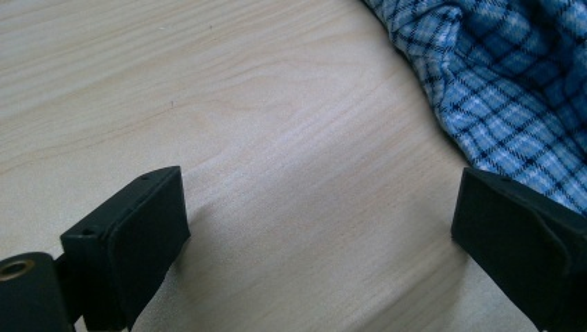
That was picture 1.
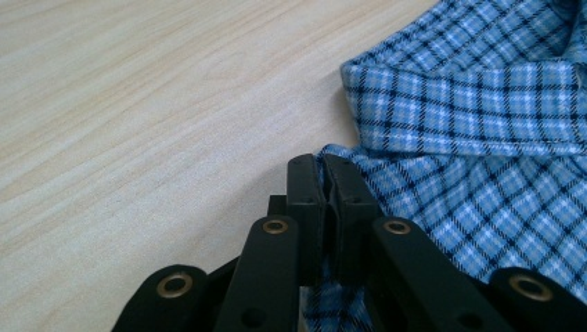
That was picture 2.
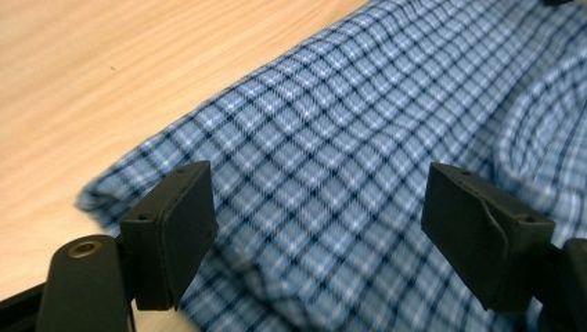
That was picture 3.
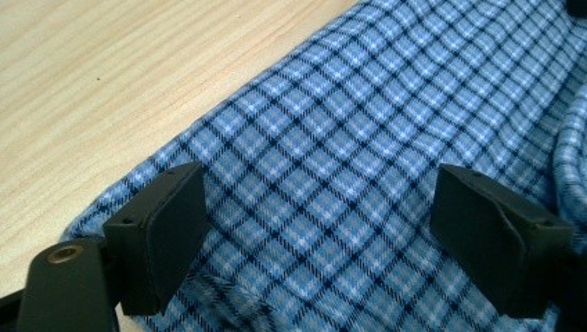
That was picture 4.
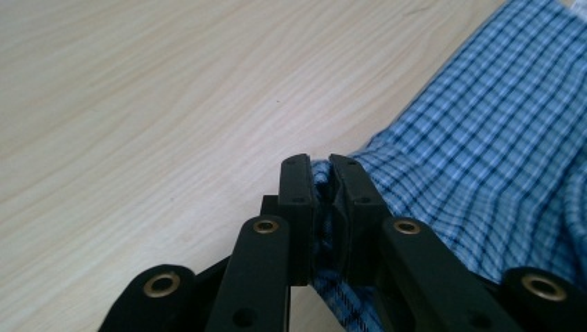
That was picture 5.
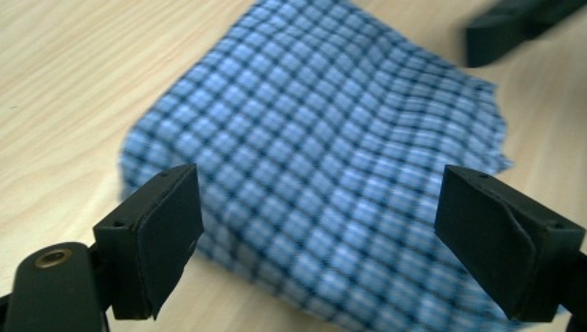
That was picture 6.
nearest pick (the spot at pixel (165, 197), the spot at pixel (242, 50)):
the spot at pixel (165, 197)
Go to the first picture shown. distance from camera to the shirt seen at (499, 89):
5 inches
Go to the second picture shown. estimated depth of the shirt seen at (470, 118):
4 inches
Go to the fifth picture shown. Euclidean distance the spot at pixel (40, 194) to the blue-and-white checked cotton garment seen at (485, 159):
11 inches
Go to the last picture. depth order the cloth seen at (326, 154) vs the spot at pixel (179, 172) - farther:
the cloth seen at (326, 154)
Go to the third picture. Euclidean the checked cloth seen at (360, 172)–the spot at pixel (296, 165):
1 inch
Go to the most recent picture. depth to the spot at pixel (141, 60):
8 inches
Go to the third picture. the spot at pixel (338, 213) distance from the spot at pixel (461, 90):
4 inches
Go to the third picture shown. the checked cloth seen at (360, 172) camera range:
5 inches
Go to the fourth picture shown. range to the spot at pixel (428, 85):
5 inches
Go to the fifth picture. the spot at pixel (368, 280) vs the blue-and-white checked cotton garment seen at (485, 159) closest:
the spot at pixel (368, 280)
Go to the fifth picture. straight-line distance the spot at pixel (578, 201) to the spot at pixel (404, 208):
4 inches
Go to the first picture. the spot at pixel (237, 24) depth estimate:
6 inches
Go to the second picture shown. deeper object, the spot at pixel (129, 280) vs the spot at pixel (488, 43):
the spot at pixel (488, 43)
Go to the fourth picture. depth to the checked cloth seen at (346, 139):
4 inches
